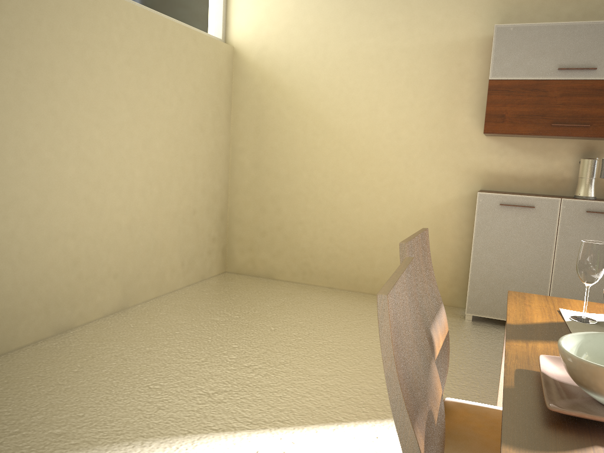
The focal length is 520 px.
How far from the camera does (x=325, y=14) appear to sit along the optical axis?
15.2ft

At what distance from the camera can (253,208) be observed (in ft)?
16.7

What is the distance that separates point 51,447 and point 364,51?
12.3 ft

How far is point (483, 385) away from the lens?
9.64 ft

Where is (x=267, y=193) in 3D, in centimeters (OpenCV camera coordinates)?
(-33, -32, 503)

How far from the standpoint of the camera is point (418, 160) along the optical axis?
4.46 metres

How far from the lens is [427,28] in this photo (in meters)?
4.32

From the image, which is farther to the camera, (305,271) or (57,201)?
(305,271)

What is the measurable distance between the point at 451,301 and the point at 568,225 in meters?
1.15

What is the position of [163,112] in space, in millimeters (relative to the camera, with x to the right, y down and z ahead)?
(-1087, -897, 4109)

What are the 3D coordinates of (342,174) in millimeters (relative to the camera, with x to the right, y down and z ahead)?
(371, -467, 4729)

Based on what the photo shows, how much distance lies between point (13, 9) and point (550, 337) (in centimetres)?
302

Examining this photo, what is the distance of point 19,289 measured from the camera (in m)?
3.04

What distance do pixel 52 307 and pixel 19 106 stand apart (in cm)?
123

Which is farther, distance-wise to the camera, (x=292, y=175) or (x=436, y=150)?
(x=292, y=175)

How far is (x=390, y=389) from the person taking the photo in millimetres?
847

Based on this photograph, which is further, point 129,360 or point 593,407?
point 129,360

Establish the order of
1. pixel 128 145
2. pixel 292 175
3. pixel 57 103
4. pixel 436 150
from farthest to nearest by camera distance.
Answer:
pixel 292 175, pixel 436 150, pixel 128 145, pixel 57 103

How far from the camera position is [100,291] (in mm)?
3662

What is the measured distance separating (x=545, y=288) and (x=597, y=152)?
1.11 m

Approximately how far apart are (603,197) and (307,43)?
276 cm

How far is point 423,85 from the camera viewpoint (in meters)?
4.38

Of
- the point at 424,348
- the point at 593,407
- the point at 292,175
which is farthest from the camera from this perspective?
the point at 292,175
